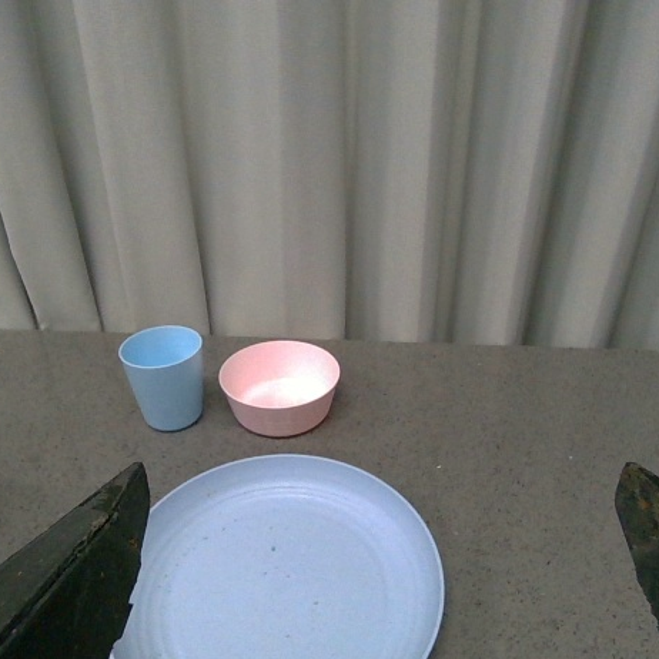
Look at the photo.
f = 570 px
Question: Give the lateral move that would center the gripper on the plate located at column 281, row 578. I need it in mm.
Answer: 39 millimeters left

Question: How far ahead of the fingertips, in the direction they point, is the plate located at column 281, row 578? I need it in mm.
Answer: 190 millimeters

Question: Please report the up or down distance, in the wrist camera image, between the gripper's pointing line and the plate located at column 281, row 578. I need it in mm.
Answer: 271 millimeters down

